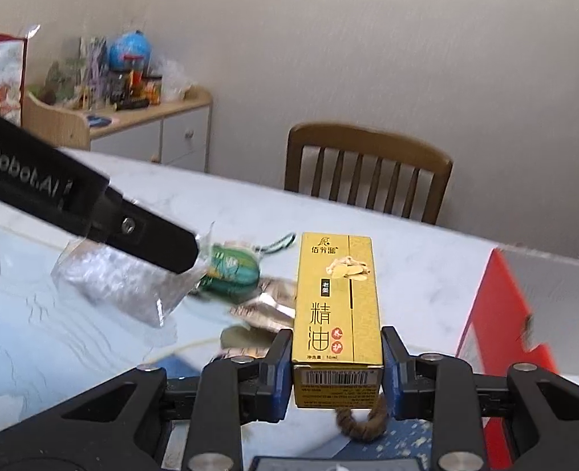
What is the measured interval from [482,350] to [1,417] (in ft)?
1.084

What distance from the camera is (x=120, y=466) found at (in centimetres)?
5.4

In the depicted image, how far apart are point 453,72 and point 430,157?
277 millimetres

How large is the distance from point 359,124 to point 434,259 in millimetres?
797

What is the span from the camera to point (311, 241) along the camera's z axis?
0.547 ft

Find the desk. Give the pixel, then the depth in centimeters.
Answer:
(398, 221), 59.5 centimeters

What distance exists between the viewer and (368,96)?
1.173 metres

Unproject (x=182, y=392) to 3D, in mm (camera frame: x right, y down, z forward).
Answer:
(-25, 35, 90)

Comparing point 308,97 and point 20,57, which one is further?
point 308,97

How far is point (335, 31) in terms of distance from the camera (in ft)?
3.699

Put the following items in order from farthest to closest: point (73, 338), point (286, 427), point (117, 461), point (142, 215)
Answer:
point (73, 338) > point (286, 427) > point (142, 215) > point (117, 461)

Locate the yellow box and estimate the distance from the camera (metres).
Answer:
[338,307], 0.139 metres

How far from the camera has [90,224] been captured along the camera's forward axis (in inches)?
4.16

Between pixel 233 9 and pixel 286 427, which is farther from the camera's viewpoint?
pixel 233 9

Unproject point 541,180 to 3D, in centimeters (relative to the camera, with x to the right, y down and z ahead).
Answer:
(75.1, -17.0, 111.4)

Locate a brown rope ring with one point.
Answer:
(361, 418)

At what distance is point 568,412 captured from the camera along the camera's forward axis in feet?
0.220

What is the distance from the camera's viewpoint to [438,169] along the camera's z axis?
41.05 inches

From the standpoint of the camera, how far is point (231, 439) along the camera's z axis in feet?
0.212

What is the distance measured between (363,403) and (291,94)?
1199 mm
